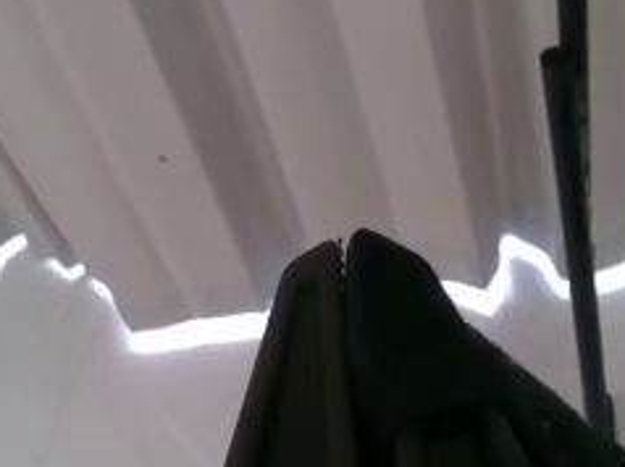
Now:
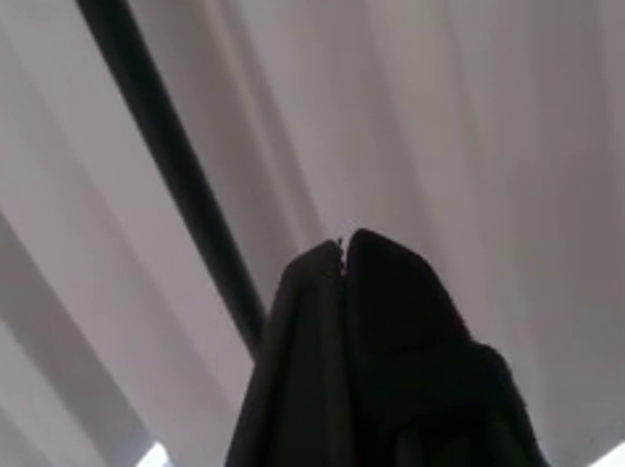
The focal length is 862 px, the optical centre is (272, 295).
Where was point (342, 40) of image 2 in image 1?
out of view
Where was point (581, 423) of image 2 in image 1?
out of view
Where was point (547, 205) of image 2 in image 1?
out of view
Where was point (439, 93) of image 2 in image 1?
out of view
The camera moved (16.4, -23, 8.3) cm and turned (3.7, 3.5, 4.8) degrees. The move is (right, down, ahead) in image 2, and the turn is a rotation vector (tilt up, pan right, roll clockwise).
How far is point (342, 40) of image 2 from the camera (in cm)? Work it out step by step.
Same point in image 1: out of view, so can't triangulate
Depth ≈ 90.6 cm
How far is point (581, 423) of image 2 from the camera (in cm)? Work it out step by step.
Same point in image 1: out of view, so can't triangulate
Depth ≈ 125.6 cm
